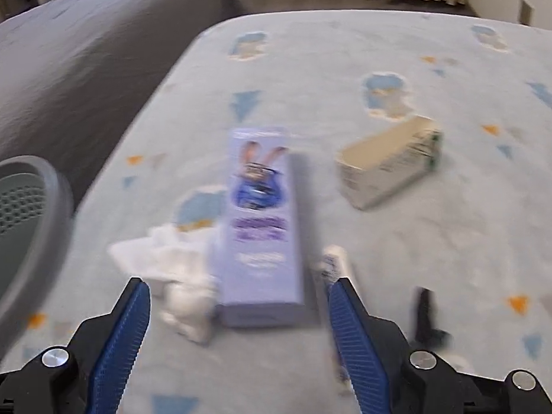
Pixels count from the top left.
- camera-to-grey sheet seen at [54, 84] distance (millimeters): 551
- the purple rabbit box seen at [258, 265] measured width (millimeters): 44
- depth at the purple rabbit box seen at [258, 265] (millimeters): 202
